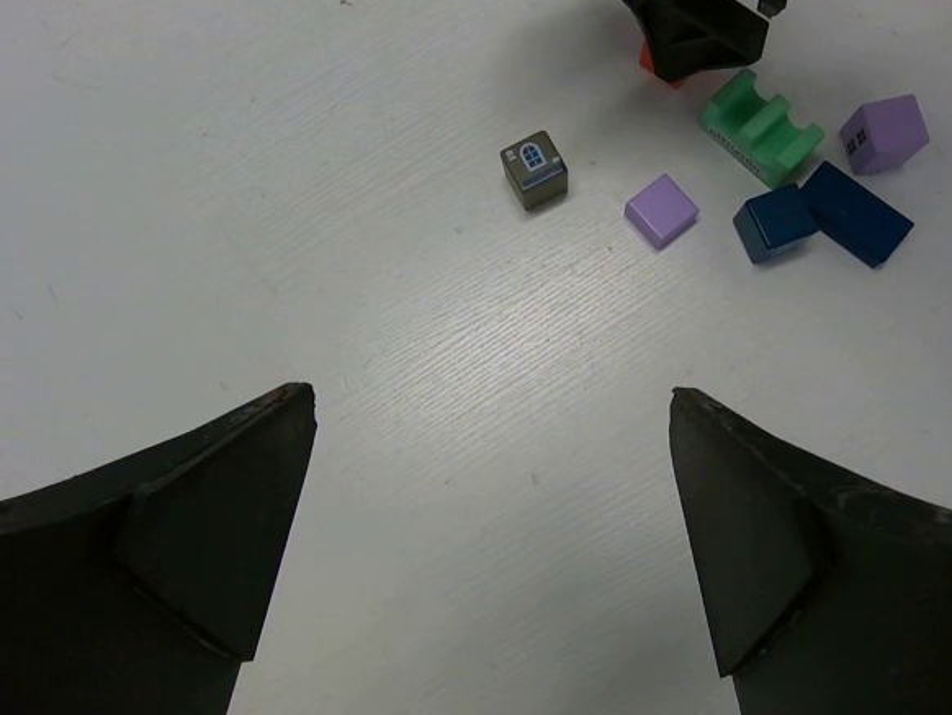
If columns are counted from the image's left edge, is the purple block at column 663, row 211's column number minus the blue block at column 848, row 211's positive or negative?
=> negative
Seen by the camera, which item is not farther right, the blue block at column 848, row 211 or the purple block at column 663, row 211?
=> the purple block
